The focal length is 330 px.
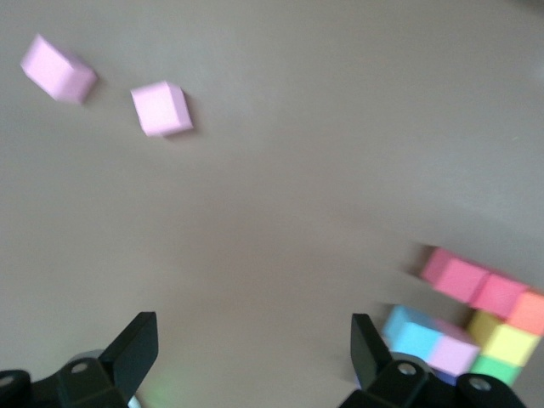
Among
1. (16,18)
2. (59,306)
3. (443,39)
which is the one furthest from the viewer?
(59,306)

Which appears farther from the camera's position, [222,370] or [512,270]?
[222,370]

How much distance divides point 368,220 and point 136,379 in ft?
1.633

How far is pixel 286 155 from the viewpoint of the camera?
0.564 m

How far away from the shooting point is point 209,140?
572mm

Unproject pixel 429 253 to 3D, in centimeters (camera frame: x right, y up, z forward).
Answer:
(27.1, -8.1, 57.4)

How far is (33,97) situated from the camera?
23.14 inches

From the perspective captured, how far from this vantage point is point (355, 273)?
0.594 metres

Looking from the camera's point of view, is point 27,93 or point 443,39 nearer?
point 443,39

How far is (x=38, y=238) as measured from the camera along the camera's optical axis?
0.642m

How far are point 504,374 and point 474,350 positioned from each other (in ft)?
0.208

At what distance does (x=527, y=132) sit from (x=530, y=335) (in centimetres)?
32.2

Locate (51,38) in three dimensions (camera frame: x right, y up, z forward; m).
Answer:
(-0.386, 0.292, 0.565)

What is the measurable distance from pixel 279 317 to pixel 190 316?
173mm

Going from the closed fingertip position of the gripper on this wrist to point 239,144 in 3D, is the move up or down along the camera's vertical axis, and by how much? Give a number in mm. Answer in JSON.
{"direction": "up", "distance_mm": 172}

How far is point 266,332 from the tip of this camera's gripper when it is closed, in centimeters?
50.2

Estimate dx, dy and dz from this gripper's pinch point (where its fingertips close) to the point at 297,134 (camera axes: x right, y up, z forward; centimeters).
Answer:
(4.9, 18.5, 39.2)

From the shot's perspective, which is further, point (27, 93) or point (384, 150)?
point (27, 93)

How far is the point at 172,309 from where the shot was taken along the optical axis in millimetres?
643

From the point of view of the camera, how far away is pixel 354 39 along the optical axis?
1.703 ft

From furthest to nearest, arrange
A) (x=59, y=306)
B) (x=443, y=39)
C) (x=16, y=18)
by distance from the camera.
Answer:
(x=59, y=306)
(x=16, y=18)
(x=443, y=39)

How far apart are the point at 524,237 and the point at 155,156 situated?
65.2cm

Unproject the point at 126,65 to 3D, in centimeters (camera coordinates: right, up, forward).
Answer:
(-25.5, 24.5, 56.1)

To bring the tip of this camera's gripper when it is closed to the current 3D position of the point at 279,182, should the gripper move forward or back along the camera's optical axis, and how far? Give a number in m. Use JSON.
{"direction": "forward", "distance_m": 0.410}

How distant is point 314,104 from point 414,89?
0.161 metres

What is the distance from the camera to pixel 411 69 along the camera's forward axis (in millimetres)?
519

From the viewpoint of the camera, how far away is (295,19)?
1.713 ft
